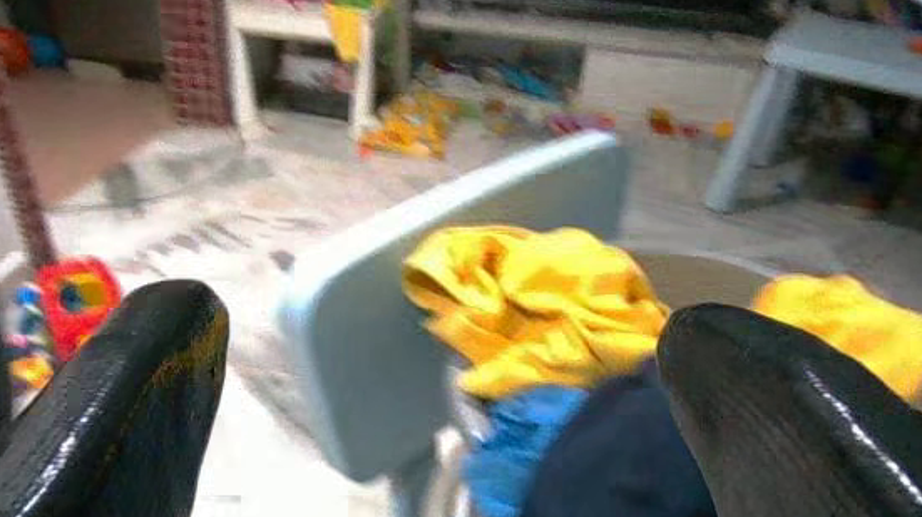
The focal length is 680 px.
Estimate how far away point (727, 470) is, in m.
0.08
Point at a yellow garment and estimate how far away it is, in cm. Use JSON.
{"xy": [556, 307], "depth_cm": 37.4}
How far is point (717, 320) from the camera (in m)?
0.09
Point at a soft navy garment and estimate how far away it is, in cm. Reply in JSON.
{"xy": [529, 419], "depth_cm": 30.3}
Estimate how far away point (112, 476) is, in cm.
6.2
